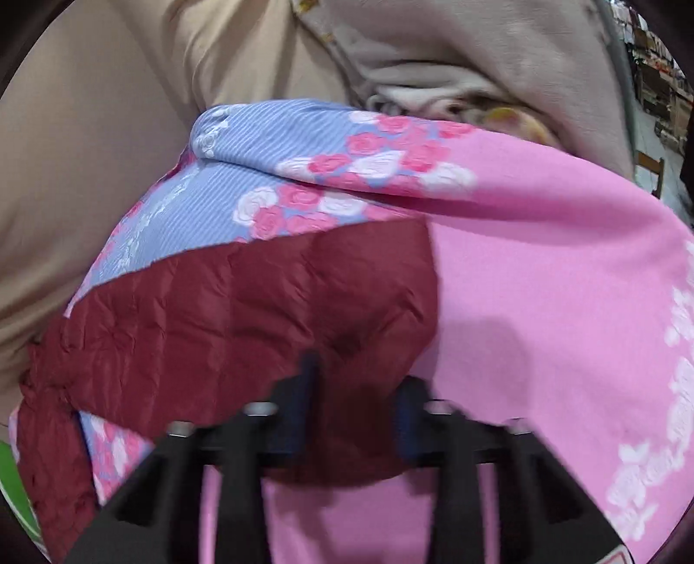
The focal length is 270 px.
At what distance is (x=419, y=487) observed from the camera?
0.085m

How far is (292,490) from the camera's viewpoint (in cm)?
10.0

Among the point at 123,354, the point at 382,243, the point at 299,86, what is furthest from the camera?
the point at 299,86

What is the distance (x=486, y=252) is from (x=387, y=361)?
84 mm

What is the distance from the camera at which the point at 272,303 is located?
0.429 ft

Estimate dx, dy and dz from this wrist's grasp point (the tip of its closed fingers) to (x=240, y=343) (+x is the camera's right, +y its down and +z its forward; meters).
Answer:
(-0.059, -0.009, 0.005)

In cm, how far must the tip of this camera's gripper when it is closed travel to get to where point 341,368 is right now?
2.6

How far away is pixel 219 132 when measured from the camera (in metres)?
0.223

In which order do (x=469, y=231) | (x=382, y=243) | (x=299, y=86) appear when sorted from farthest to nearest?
(x=299, y=86) → (x=469, y=231) → (x=382, y=243)

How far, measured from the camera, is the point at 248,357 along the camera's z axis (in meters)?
0.129

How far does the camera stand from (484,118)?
0.463ft

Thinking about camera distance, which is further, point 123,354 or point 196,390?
point 123,354

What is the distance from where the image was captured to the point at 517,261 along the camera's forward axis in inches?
4.73

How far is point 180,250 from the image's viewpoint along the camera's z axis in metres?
0.208

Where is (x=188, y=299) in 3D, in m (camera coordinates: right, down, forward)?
(-0.103, 0.004, 0.151)

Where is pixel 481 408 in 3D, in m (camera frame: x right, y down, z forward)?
(0.055, 0.048, 0.095)

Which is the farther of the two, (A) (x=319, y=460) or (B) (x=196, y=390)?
(B) (x=196, y=390)

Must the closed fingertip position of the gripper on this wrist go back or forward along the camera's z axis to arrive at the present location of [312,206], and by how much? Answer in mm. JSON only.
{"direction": "forward", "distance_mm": 44}

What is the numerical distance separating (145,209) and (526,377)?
41.3cm

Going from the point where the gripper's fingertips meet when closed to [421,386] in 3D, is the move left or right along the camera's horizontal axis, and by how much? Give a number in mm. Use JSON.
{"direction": "right", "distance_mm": 24}

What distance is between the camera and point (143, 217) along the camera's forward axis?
25.5 centimetres

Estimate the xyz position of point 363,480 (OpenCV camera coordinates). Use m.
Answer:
(0.006, 0.078, 0.092)

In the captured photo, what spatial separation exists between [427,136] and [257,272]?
0.434ft

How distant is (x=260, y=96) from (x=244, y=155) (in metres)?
0.142

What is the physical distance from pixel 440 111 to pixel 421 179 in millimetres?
74

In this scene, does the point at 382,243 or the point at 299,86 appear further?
the point at 299,86

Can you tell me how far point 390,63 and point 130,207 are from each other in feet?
1.457
